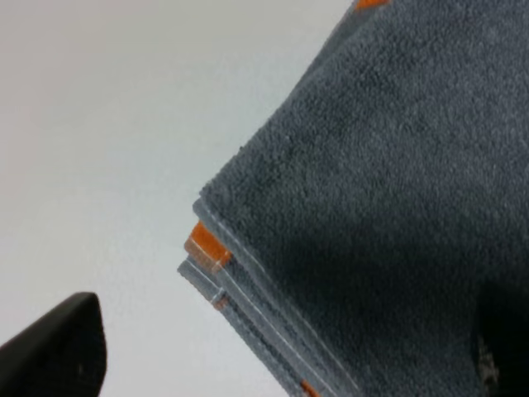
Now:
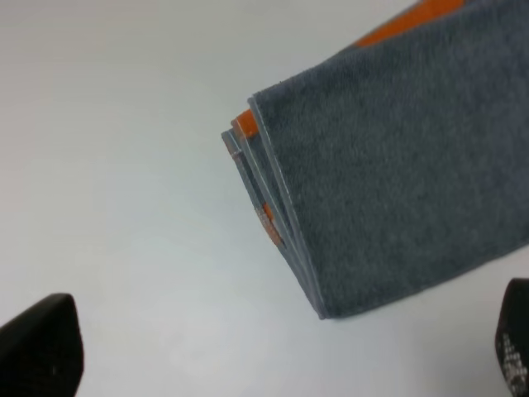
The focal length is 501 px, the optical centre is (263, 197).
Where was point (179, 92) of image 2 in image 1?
[84, 216]
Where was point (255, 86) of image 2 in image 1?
[201, 162]
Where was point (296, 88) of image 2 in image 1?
[273, 154]
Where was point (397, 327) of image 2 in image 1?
out of view
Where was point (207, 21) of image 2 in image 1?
[78, 75]
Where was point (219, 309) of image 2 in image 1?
out of view
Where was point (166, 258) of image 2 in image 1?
out of view
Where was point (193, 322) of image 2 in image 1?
out of view
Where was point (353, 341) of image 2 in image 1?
out of view
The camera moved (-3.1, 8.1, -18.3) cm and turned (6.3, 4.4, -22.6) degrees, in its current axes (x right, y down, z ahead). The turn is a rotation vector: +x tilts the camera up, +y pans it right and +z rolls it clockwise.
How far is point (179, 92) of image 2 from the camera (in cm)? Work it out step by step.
Match in image 1: (84, 216)
Lens distortion: small
With the camera's turn undone = (84, 216) rotated by (-6.3, -4.4, 22.6) degrees = (36, 191)
Shift in x = 36 - 179 = -143 px
Pixels from centre = 36 - 263 = -227 px
Depth = (focal length × move right - pixels from centre × move ahead) / shift = (501 × (-3.1) - (-227) × (-18.3)) / (-143) = (-1553.1 - 4154.1) / (-143) = -5707.2 / (-143) = 39.9 cm
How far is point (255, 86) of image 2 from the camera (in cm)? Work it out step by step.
Match in image 1: (201, 162)
Lens distortion: small
With the camera's turn undone = (201, 162) rotated by (-6.3, -4.4, 22.6) degrees = (170, 187)
Shift in y = 187 - 86 = 101 px
Pixels from centre = 187 - 197 = -10 px
Depth = (focal length × move down - pixels from centre × move ahead) / shift = (501 × 8.1 - (-10) × (-18.3)) / 101 = (4058.1 - 183) / 101 = 3875.1 / 101 = 38.4 cm
